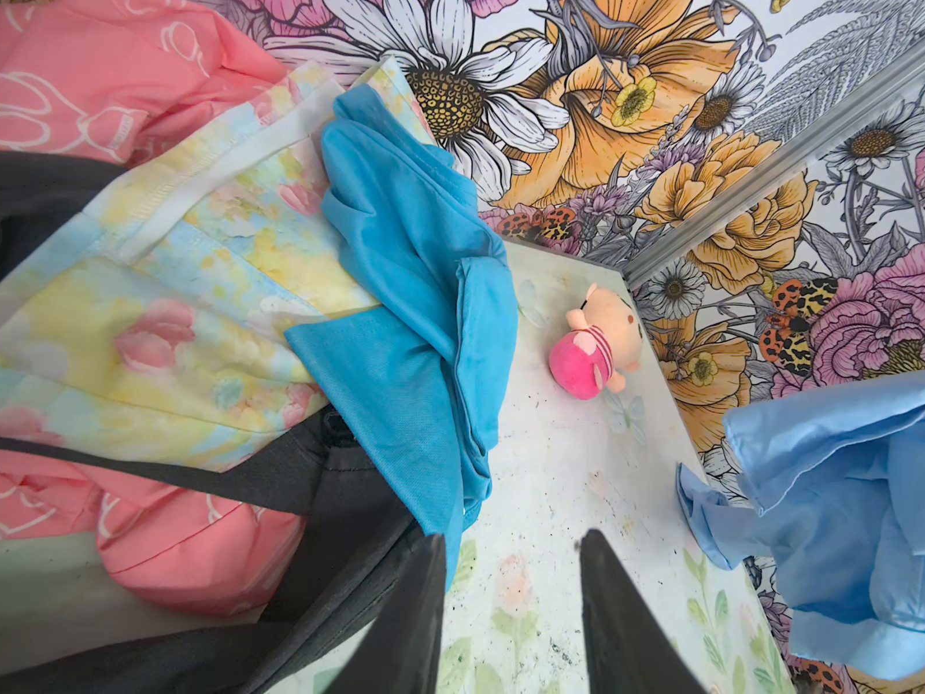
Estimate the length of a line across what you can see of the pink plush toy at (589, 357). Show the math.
Actual size ≈ 15.5 cm
Edges: (566, 390), (627, 304)
Apparent size = sqrt((627 - 566)^2 + (390 - 304)^2) = 105 px
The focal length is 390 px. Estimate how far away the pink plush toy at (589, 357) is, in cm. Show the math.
Distance = focal length * actual size / apparent size = 390 * 15.5 / 105 = 57.6 cm
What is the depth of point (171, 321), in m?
0.17
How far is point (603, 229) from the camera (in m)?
0.73
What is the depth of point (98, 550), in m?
0.21
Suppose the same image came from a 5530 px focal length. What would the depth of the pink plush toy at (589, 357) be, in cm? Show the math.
Distance = focal length * actual size / apparent size = 5530 * 15.5 / 105 = 816.3 cm
